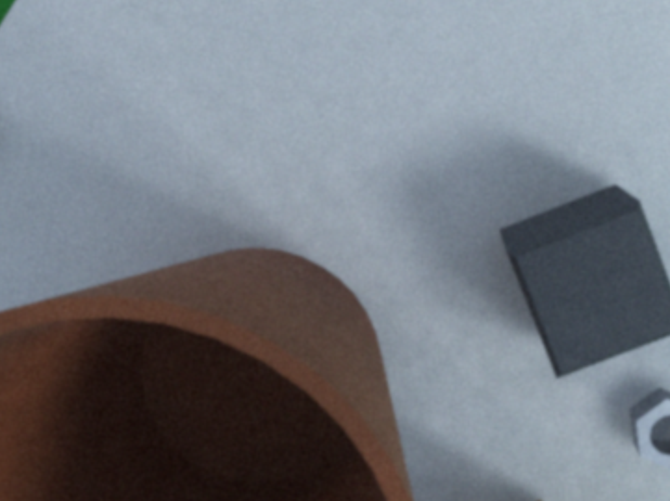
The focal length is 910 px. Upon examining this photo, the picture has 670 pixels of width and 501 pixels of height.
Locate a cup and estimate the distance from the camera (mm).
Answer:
(140,470), 222 mm

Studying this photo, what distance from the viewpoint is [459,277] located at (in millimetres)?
223

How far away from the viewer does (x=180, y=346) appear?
231mm

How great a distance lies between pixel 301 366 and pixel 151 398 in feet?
0.383

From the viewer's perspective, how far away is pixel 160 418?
23.5 cm

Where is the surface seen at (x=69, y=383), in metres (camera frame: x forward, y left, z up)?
(0.198, 0.055, -0.027)

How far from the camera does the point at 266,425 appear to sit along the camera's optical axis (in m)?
0.232

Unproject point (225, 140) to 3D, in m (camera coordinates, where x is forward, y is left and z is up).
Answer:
(0.223, 0.026, 0.027)

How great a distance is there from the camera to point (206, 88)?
0.725ft

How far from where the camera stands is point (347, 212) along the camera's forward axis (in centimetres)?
22.3

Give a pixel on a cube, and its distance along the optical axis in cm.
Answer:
(592, 279), 18.9 cm

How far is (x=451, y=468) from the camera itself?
233mm

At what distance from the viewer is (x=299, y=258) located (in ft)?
0.722
